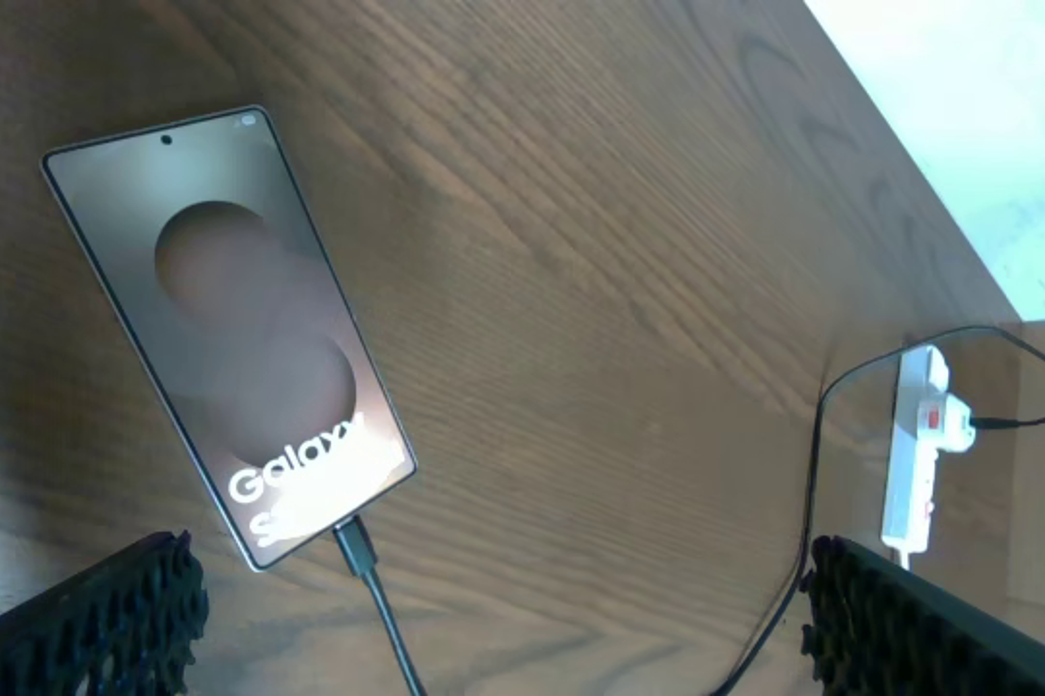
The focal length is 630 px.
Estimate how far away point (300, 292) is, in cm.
24.7
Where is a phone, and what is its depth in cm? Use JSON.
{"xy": [177, 194], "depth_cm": 22.0}
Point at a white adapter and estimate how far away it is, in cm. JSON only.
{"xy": [933, 428], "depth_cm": 59.7}
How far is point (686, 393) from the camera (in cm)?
41.9
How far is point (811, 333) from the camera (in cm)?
53.4
